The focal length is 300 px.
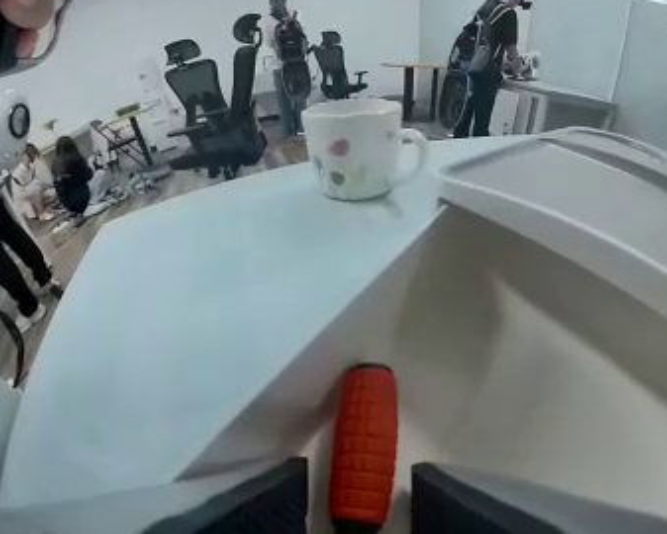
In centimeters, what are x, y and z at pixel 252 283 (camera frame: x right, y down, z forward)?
(-6.5, 1.2, 23.5)

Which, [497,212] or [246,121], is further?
[246,121]

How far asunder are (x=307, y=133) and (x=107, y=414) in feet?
0.962

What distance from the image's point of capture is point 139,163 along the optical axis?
139.06 inches

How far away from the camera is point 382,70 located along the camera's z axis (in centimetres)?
454.2

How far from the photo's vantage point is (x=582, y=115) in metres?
2.321

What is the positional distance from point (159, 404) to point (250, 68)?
6.683 ft

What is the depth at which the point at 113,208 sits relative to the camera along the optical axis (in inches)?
104.63

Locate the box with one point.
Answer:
[644, 408]

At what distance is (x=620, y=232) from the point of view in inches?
4.05

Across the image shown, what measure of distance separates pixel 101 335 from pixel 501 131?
4045mm

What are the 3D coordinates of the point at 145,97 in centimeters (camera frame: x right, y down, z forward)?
(-247.3, -230.5, 347.8)

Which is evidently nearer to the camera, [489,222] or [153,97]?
[489,222]

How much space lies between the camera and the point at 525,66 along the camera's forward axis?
233.8 centimetres

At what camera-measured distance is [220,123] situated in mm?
2103

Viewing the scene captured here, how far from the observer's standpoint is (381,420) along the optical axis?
9.7cm

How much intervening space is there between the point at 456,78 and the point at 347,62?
2.789 meters

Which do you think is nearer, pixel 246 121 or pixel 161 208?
pixel 161 208
